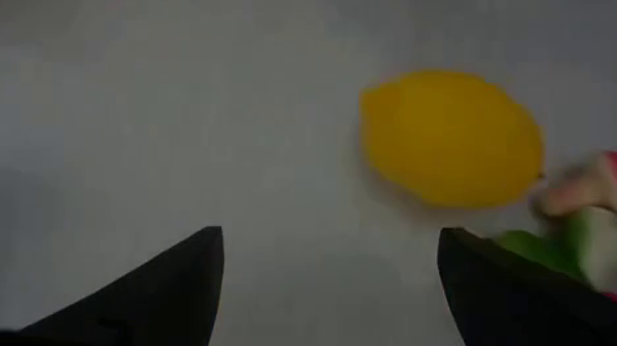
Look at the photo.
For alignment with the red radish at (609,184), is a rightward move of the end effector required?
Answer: Yes.
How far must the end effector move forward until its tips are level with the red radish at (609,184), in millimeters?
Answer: 53 mm.
